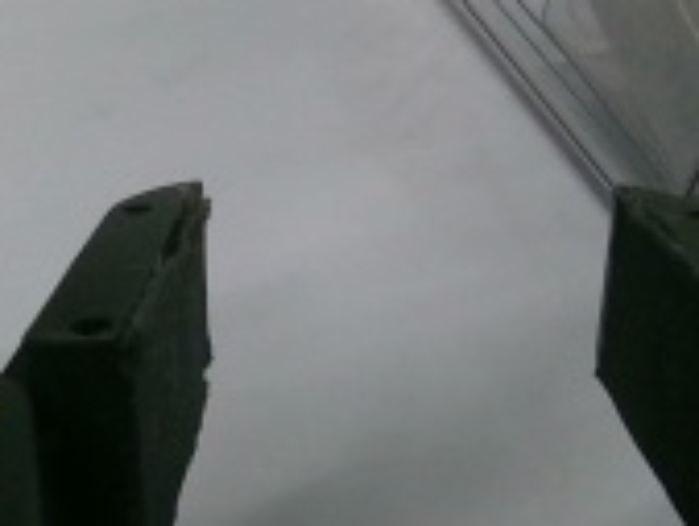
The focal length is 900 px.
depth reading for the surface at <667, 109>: 15 centimeters
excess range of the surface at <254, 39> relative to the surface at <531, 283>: 3 centimeters
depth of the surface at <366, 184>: 16 centimeters
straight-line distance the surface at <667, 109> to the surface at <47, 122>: 11 centimeters
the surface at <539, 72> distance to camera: 18 centimeters
